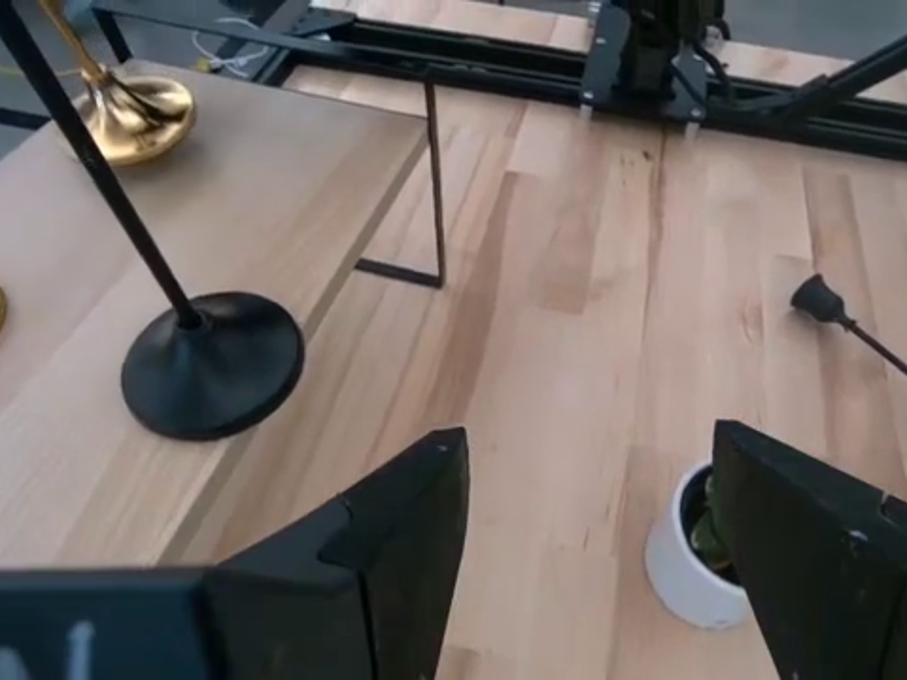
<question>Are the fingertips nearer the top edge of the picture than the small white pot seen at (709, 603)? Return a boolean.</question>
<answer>true</answer>
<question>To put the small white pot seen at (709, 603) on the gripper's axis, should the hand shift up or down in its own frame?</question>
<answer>down</answer>
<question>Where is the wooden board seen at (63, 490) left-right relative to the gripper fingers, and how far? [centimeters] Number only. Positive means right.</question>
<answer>-18.0</answer>
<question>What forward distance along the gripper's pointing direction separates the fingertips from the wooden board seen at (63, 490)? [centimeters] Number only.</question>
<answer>8.7</answer>
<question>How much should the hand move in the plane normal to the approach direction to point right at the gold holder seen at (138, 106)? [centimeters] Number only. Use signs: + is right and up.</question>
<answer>-21.3, 6.4</answer>
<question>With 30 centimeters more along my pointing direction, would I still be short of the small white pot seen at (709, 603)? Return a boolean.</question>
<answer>false</answer>
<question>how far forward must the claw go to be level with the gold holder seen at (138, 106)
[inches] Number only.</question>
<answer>9.1</answer>
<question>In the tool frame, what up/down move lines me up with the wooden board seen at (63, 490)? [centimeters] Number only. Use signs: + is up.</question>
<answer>-6.6</answer>
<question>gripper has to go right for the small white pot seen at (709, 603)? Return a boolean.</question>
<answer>true</answer>
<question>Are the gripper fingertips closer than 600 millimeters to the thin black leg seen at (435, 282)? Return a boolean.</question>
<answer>true</answer>
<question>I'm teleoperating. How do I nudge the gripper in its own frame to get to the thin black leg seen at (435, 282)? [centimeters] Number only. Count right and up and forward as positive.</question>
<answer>-9.2, -6.0, 36.2</answer>
